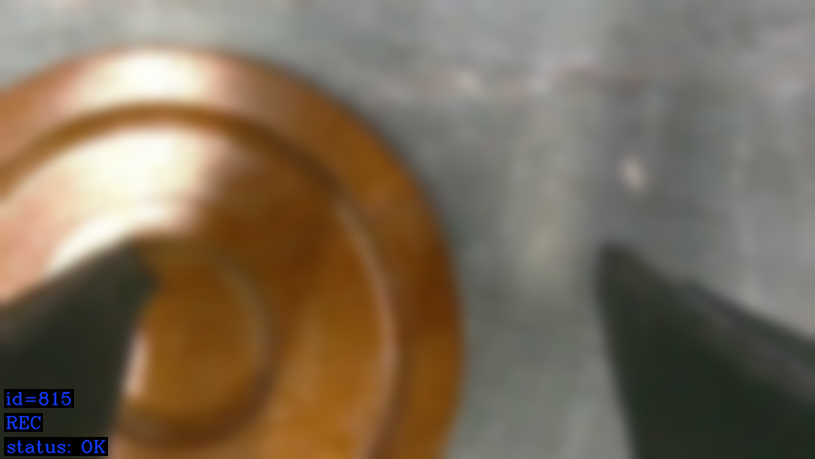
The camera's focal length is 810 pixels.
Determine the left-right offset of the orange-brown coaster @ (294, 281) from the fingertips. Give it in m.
left 0.013 m
